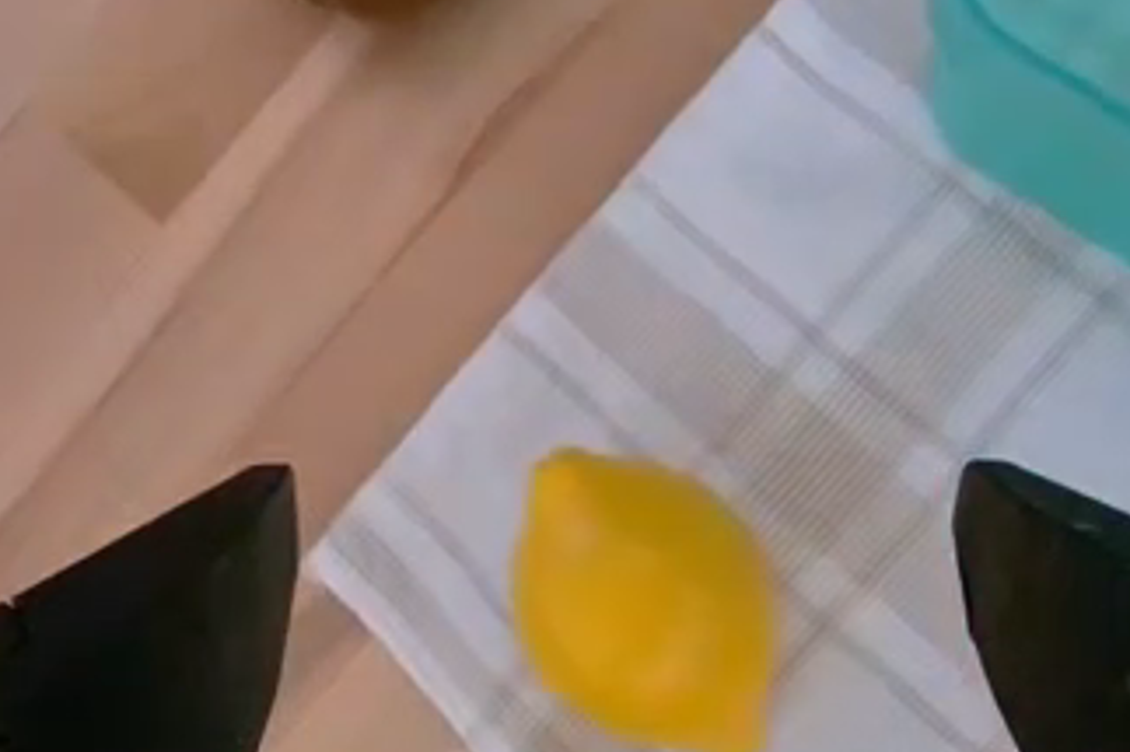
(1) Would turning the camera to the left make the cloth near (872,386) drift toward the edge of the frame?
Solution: Yes.
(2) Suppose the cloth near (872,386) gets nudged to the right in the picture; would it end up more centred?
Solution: No.
